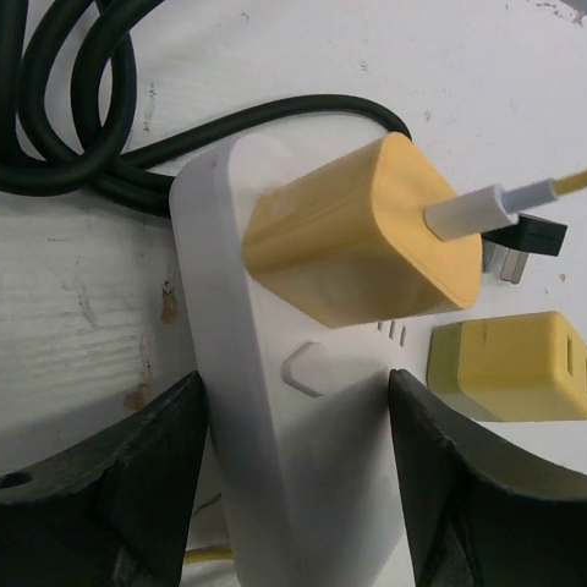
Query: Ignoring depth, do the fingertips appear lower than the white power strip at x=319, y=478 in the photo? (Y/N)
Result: N
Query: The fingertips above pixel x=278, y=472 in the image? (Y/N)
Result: Y
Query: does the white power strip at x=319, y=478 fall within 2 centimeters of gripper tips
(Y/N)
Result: N
